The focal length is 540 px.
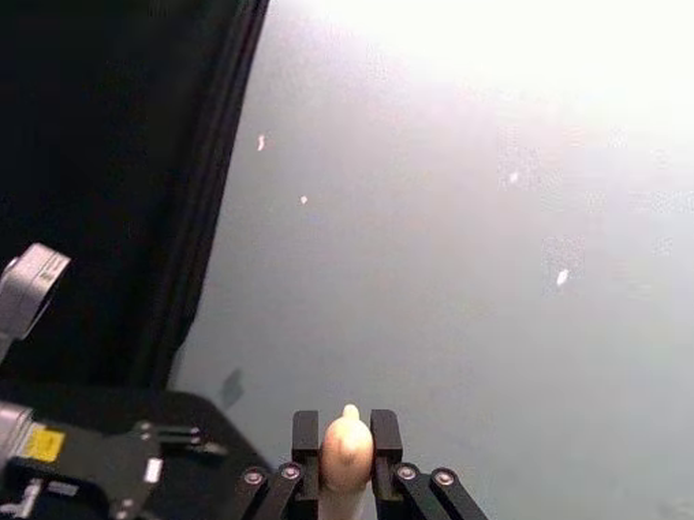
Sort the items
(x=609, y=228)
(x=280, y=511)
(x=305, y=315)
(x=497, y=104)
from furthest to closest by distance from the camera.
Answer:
(x=305, y=315)
(x=497, y=104)
(x=609, y=228)
(x=280, y=511)

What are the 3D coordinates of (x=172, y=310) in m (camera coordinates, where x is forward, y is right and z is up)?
(0.990, -0.326, -0.094)

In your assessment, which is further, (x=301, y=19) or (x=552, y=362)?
(x=301, y=19)

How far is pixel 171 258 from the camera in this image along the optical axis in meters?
0.97

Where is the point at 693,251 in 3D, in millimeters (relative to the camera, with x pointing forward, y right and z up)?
(407, 255, 6)

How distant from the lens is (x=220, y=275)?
964 mm

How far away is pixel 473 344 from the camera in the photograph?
0.54m

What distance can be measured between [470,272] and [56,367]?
0.78m

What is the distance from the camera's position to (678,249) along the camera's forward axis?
1.358 ft

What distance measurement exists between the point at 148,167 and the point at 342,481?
913 mm

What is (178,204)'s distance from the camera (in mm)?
986

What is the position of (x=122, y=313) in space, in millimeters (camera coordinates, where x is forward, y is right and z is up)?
(989, -422, -100)

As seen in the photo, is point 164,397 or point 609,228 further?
point 164,397

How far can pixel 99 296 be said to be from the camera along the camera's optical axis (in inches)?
37.75

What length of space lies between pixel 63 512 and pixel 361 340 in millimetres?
360

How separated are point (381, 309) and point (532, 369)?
7.98 inches

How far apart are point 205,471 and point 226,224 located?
460 mm

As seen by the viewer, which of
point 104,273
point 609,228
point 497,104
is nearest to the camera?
point 609,228

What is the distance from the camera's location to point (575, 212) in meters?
0.48

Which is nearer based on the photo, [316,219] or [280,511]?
[280,511]

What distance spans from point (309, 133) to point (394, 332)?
36.5cm

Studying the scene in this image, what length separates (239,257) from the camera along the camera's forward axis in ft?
3.02

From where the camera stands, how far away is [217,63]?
3.269 feet
